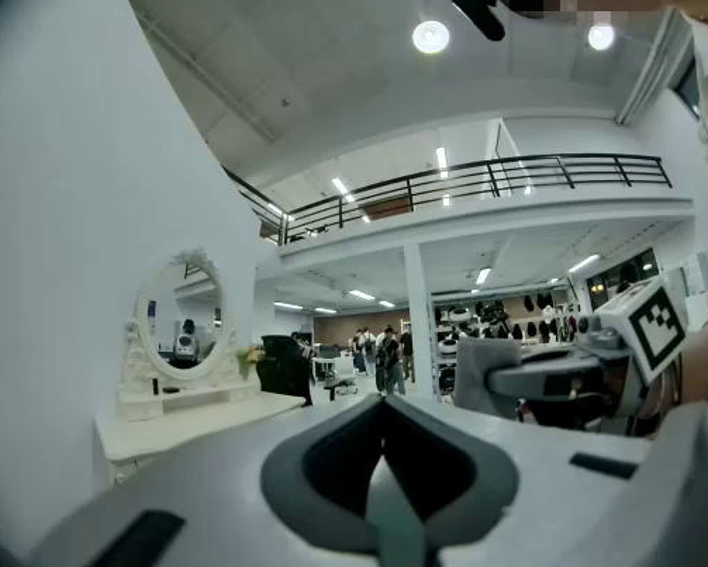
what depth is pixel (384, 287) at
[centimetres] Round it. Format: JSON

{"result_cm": 576}

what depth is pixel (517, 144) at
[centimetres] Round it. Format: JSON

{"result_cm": 281}

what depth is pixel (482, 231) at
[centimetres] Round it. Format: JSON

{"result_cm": 255}

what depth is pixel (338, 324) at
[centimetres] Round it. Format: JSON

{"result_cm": 662}

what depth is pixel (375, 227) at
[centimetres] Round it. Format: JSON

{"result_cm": 321}

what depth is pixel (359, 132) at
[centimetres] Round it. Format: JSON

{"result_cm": 383}

